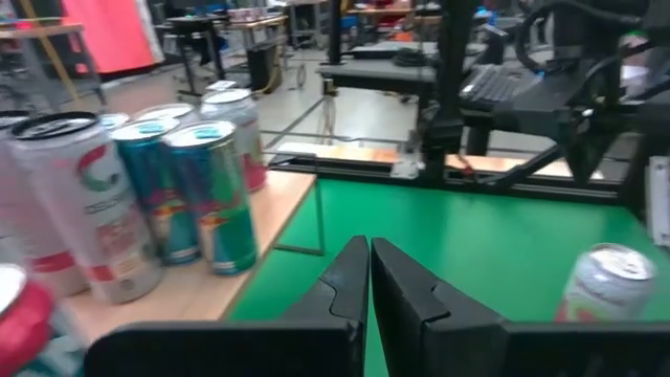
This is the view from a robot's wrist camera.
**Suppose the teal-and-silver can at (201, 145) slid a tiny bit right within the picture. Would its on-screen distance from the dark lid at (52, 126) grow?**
Yes

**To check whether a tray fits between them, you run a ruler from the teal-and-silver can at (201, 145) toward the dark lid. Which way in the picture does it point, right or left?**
Left

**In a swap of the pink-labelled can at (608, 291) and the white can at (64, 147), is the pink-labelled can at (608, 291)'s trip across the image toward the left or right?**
Left

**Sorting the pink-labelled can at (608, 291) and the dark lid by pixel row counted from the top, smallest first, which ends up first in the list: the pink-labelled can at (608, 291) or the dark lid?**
The dark lid

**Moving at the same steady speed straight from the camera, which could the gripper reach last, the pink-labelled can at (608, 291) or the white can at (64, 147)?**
The pink-labelled can

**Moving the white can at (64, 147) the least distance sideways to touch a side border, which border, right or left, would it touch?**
Left

